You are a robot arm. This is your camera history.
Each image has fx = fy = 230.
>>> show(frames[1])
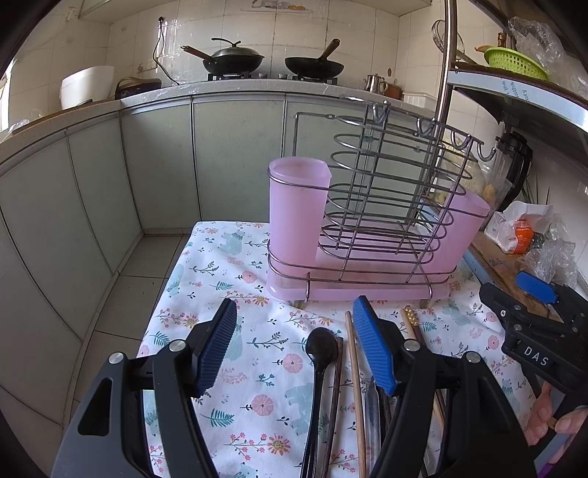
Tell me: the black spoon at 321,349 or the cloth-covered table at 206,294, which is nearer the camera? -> the black spoon
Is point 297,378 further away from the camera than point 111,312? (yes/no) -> no
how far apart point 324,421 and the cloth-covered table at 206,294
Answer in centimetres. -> about 20.6 cm
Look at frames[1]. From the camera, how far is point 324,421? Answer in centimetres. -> about 16.2 cm
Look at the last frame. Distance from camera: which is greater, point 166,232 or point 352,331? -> point 166,232
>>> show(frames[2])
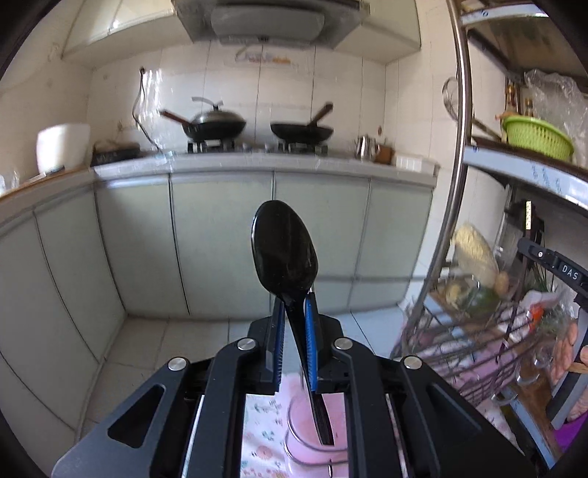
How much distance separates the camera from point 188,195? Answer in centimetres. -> about 75.7 cm
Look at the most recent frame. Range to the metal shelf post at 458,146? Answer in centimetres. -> about 39.4 cm
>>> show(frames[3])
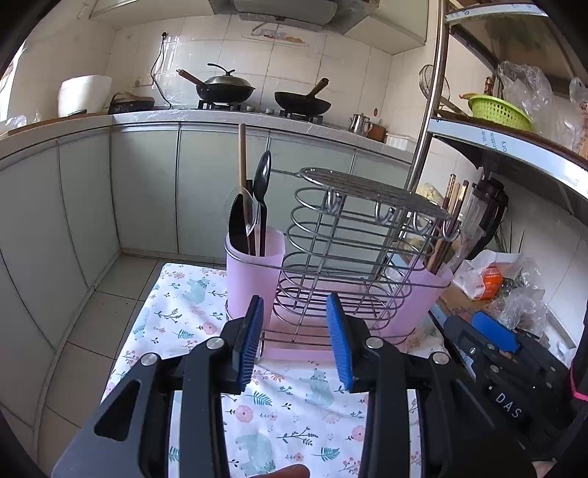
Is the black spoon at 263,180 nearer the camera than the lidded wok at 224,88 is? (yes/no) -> yes
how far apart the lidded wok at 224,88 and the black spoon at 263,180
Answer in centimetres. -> about 101.4 cm
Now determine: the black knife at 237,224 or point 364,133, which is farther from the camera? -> point 364,133
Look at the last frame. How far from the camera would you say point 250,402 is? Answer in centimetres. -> about 21.3 cm
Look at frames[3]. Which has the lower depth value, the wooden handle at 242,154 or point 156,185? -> the wooden handle at 242,154
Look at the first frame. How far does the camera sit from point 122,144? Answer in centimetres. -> about 75.6 cm
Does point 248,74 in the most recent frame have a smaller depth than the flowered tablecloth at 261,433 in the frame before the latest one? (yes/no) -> no
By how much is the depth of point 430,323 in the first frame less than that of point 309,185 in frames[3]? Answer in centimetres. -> 74.9 cm
